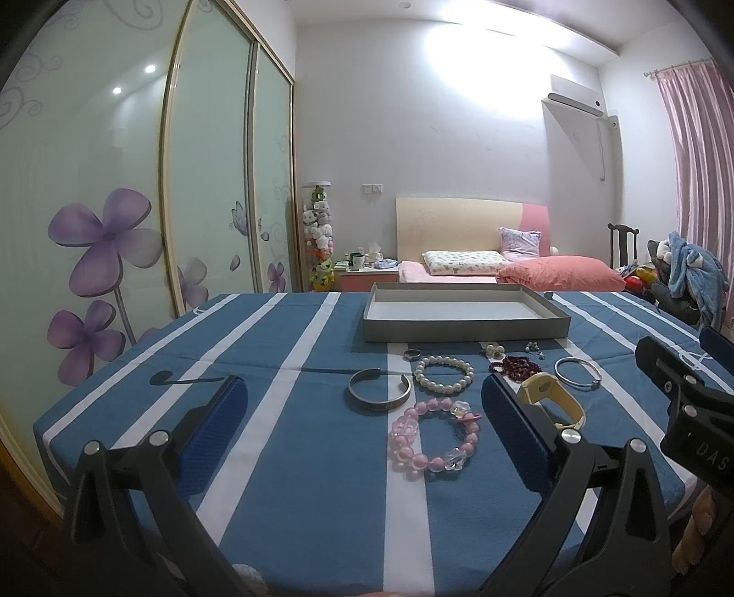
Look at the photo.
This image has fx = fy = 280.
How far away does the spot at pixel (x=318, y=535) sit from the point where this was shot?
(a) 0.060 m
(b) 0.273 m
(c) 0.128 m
c
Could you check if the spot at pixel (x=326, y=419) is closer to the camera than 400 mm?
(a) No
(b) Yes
b
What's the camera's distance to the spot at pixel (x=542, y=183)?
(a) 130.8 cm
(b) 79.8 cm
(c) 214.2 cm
c
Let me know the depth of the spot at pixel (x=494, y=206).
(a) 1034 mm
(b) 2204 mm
b
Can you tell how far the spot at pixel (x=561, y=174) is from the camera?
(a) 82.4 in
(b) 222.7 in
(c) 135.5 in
a
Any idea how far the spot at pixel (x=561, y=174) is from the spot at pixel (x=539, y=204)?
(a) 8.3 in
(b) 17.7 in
b
